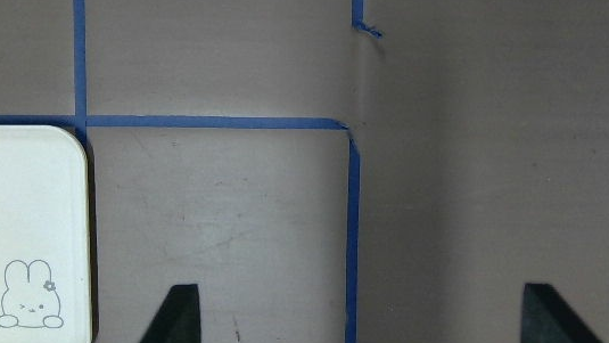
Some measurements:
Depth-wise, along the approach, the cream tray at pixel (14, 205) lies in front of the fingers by 29.9 cm.
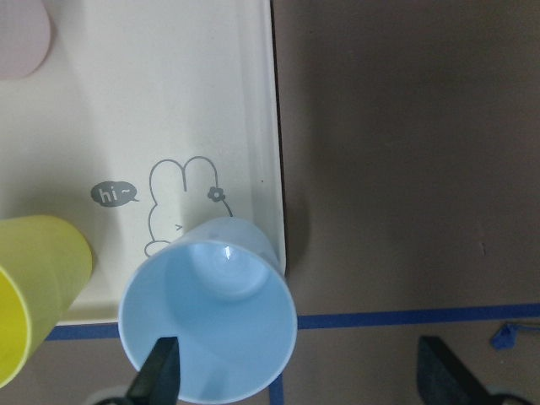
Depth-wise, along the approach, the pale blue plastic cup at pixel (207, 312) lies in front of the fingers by 6.3 cm.
